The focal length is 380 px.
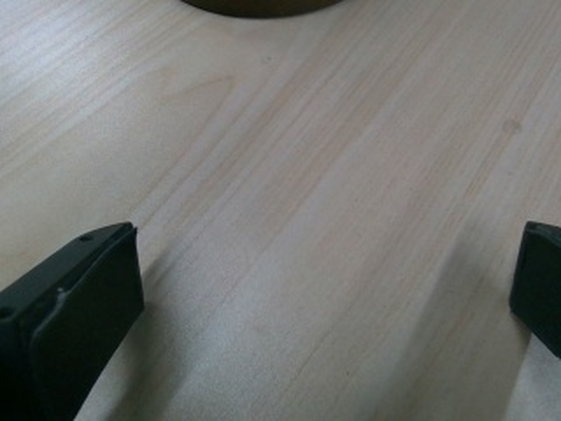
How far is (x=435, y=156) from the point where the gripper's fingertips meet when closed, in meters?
0.04

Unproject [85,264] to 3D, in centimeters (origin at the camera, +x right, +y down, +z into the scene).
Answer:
(-3.4, 0.9, 6.7)

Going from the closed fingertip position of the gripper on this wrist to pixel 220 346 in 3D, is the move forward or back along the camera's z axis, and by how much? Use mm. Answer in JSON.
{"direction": "back", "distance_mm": 23}

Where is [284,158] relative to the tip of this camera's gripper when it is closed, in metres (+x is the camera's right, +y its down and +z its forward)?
(-0.010, -0.023, 0.002)

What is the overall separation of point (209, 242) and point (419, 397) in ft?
0.21

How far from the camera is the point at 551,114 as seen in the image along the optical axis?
0.398 ft

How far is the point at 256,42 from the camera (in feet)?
0.46

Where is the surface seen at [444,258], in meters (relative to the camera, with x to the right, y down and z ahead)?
(0.043, 0.013, 0.099)

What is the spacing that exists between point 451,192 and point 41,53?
0.15 meters

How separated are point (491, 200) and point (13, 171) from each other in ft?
0.46

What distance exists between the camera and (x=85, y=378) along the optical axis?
63mm

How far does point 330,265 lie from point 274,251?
0.01 m

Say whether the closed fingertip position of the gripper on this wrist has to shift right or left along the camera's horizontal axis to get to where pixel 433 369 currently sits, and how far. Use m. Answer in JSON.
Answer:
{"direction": "right", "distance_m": 0.024}

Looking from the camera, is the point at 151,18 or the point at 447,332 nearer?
the point at 447,332

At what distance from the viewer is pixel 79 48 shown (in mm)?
139

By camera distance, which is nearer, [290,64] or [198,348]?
[198,348]

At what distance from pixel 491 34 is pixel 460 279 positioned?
10.0cm

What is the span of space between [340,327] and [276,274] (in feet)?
0.07

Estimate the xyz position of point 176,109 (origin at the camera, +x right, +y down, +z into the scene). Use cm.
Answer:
(-3.4, -3.3, 12.4)

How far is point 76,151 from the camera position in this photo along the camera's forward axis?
117 millimetres

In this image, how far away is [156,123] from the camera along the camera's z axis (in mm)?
122

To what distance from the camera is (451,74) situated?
13.0cm

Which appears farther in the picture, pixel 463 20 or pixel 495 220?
pixel 463 20

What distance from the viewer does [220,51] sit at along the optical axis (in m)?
0.14

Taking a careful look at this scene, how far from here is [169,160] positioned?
0.12 m
